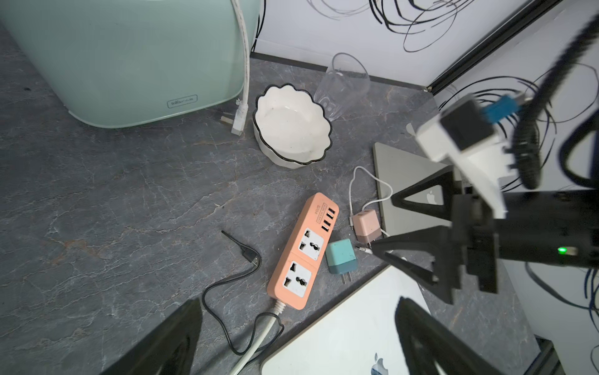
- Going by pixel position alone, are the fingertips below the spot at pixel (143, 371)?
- no
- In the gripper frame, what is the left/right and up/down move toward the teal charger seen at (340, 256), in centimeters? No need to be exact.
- right by 7 centimeters and down by 14 centimeters
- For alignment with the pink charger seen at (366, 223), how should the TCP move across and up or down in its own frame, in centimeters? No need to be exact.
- right by 12 centimeters and down by 12 centimeters
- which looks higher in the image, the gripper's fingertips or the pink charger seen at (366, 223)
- the pink charger seen at (366, 223)
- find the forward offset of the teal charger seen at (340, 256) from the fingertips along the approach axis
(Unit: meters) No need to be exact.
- 0.18 meters
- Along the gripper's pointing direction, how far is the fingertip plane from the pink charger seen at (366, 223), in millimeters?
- 233 millimeters
